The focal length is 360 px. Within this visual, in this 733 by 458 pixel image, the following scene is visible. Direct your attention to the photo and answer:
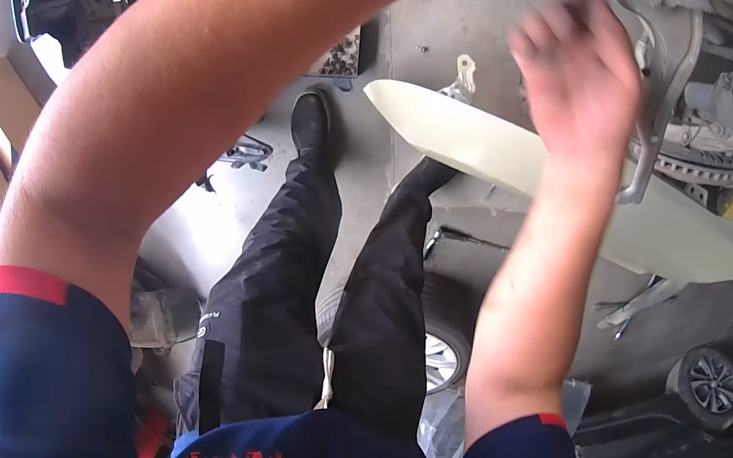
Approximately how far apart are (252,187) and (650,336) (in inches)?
87.05

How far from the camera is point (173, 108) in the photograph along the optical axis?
0.370 feet

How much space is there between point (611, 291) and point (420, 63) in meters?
1.154

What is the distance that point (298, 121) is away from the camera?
0.952 m

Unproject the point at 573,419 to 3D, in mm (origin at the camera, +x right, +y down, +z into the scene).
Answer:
(958, 926, 1291)

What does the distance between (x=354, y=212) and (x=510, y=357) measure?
2.948 feet

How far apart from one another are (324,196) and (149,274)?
1.009 metres

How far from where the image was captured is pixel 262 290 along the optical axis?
574 millimetres

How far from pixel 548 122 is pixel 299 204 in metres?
0.648

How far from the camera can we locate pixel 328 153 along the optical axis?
3.247 ft

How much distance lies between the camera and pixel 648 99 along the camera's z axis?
23.7 cm

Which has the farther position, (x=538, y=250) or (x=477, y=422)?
(x=477, y=422)

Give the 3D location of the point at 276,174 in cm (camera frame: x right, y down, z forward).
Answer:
(-28.9, -17.3, 110.1)

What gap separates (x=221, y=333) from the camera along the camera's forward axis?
49.5 centimetres

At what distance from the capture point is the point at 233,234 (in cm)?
128.8

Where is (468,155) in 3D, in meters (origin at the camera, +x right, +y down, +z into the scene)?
(0.214, -0.154, 0.711)

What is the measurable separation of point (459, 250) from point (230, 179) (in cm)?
84.8

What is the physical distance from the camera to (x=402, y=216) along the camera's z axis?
886mm

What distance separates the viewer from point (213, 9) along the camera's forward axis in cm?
9.9
